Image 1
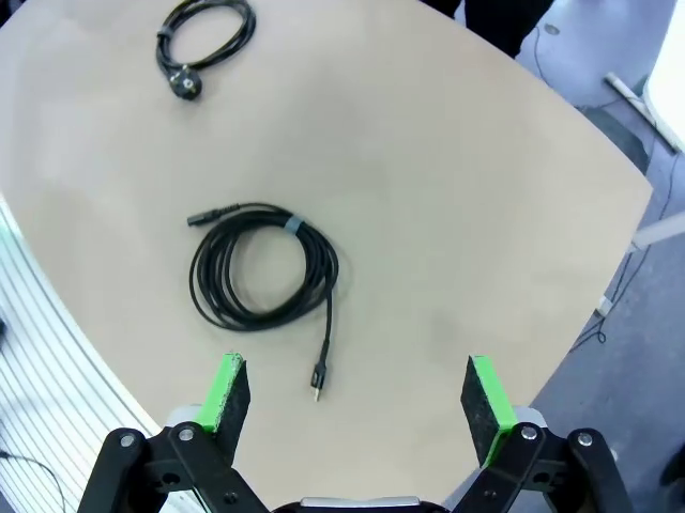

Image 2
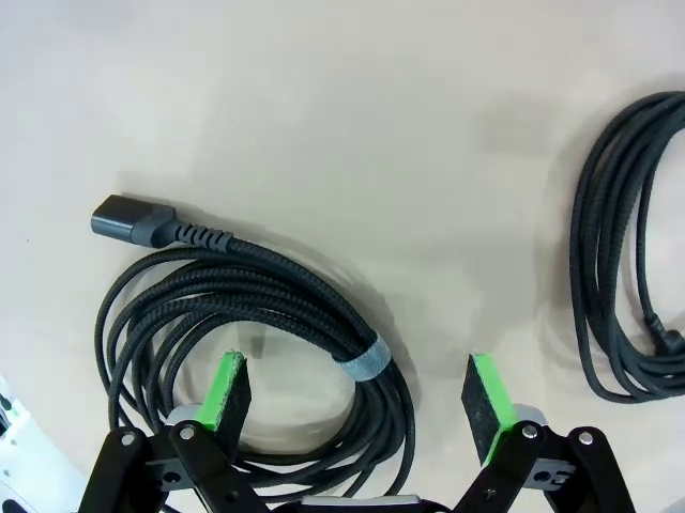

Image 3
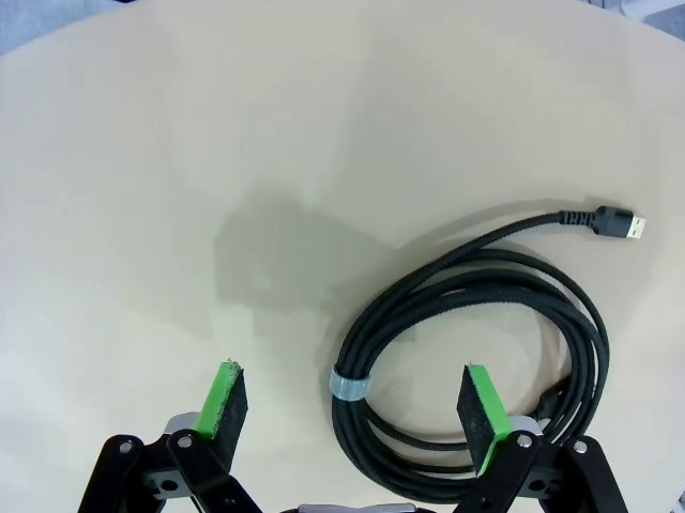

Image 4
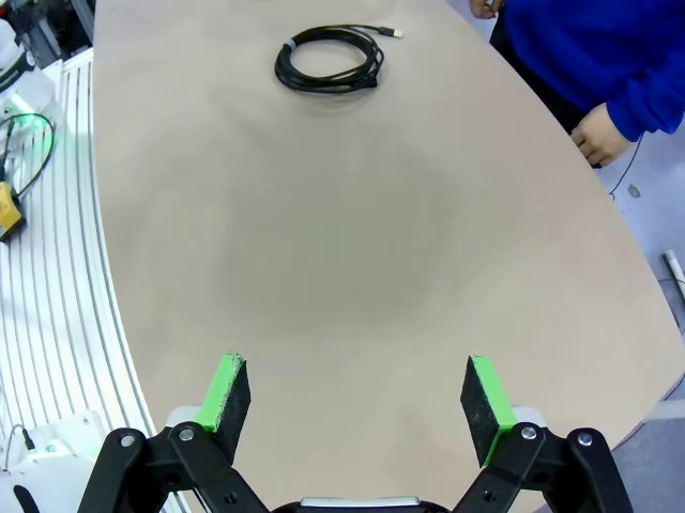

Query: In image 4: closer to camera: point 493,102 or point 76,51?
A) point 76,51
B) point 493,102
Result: B
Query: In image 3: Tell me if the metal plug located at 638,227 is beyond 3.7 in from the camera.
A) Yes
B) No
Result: A
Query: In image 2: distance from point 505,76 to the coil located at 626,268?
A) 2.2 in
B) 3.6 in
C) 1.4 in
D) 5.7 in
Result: B
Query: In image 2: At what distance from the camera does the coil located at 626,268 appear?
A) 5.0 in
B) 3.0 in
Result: A
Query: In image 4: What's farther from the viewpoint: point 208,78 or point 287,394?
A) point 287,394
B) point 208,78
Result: B
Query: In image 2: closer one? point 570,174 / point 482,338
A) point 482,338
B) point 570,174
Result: B
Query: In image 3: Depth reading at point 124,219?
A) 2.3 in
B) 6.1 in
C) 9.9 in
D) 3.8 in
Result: B
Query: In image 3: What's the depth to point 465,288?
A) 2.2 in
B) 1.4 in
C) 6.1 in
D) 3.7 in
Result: C
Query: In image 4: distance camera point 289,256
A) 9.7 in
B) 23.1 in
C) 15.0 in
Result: C
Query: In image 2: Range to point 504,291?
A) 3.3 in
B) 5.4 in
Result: B
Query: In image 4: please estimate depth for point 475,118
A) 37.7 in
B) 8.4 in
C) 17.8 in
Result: C
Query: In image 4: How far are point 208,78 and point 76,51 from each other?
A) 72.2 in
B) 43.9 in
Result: A
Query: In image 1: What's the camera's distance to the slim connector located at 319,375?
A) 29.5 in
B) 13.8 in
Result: B
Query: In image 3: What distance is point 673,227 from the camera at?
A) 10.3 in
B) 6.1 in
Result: B
